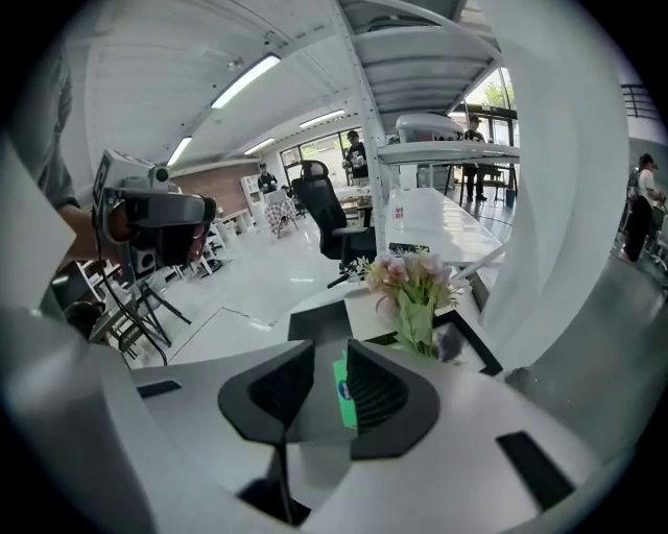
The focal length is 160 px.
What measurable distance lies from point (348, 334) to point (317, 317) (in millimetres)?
68

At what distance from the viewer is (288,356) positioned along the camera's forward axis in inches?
3.26

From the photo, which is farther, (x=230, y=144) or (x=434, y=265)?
(x=230, y=144)

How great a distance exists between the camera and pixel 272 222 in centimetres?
278.4

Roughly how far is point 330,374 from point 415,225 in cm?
85.2

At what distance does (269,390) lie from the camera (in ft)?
0.213

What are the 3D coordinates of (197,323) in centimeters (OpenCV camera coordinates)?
(-143.8, 59.9, 127.7)

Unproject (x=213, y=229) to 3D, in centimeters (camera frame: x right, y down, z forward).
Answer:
(-222.8, -66.3, 241.1)

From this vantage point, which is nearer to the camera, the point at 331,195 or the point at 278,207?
the point at 331,195

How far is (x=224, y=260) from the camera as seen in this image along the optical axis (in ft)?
8.264

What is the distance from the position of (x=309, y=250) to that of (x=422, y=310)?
215.2 centimetres

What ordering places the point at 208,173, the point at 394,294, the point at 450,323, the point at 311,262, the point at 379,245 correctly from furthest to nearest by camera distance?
the point at 208,173, the point at 311,262, the point at 379,245, the point at 394,294, the point at 450,323

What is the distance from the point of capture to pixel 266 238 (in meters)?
3.153

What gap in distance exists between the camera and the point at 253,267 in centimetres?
213.2

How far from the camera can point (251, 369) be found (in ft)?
0.215

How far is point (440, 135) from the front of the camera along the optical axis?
1.862 feet

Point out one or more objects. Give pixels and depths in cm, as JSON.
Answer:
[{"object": "grey box-like container", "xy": [317, 318], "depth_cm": 30.8}, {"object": "small green package", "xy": [343, 393], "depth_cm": 12.0}]

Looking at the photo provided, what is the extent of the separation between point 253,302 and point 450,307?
1.647 m
